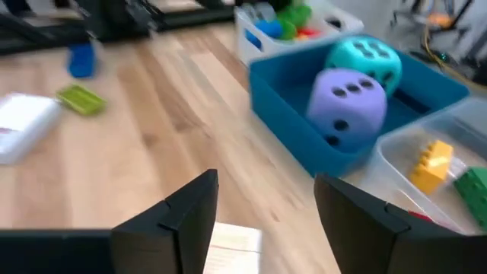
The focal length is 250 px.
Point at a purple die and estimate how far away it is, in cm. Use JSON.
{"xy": [347, 106], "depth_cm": 26.6}
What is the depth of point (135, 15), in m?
0.486
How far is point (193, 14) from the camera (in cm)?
56.1
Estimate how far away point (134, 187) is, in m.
0.269
